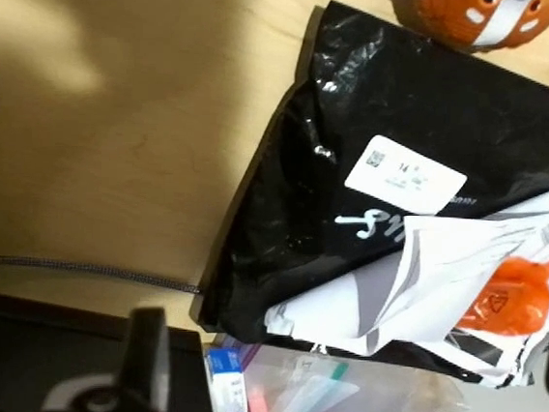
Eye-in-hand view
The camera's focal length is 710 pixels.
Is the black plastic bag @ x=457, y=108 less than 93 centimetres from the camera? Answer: Yes
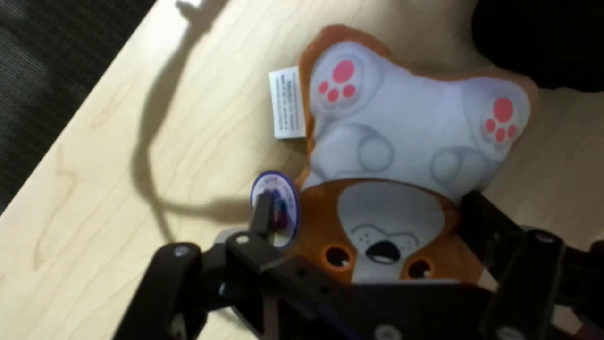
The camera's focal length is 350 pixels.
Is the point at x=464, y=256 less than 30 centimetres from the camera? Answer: Yes
